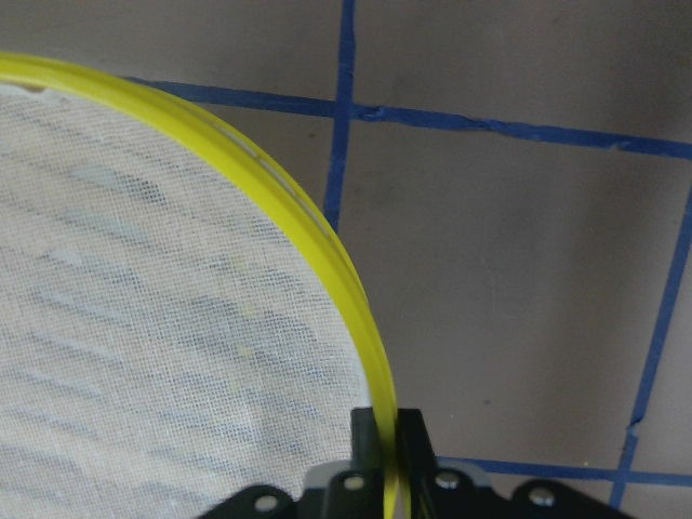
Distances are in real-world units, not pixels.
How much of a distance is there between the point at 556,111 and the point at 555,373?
0.179 m

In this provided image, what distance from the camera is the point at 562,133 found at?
0.319 m

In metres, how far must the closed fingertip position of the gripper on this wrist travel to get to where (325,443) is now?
0.020

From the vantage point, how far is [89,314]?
181mm

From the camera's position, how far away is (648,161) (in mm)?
324

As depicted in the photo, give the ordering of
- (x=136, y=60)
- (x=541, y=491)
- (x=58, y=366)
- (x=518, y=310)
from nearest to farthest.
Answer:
(x=541, y=491)
(x=58, y=366)
(x=136, y=60)
(x=518, y=310)

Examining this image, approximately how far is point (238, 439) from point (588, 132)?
0.278m

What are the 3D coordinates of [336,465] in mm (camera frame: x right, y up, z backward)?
(-3, -51, -126)

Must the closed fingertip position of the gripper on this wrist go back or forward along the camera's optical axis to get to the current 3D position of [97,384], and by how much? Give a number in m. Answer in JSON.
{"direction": "forward", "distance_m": 0.025}

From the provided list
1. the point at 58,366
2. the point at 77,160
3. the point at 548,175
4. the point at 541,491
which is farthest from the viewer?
the point at 548,175

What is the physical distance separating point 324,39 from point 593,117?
0.174 metres

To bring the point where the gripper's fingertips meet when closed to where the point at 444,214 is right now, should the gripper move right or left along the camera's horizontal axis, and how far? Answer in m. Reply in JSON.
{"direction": "right", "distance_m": 0.051}

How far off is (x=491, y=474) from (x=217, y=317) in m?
0.287

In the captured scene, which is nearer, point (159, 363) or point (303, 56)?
point (159, 363)

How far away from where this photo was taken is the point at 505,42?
305 millimetres

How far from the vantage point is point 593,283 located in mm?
343

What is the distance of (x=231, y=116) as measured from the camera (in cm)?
31.0

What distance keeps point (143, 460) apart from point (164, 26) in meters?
0.243

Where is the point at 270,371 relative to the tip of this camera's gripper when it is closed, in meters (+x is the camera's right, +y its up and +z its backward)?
(-0.038, 0.019, -0.011)

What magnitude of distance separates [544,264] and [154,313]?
0.257 metres

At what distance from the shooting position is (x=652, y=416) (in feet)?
1.205

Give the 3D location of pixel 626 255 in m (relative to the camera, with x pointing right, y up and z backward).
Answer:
(0.188, 0.003, -0.339)

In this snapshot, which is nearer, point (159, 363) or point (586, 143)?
point (159, 363)

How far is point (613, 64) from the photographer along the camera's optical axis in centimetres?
31.0

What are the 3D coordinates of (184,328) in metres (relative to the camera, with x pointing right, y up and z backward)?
(-0.058, -0.024, -0.177)

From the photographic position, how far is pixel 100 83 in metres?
0.111

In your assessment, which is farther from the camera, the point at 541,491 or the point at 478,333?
the point at 478,333
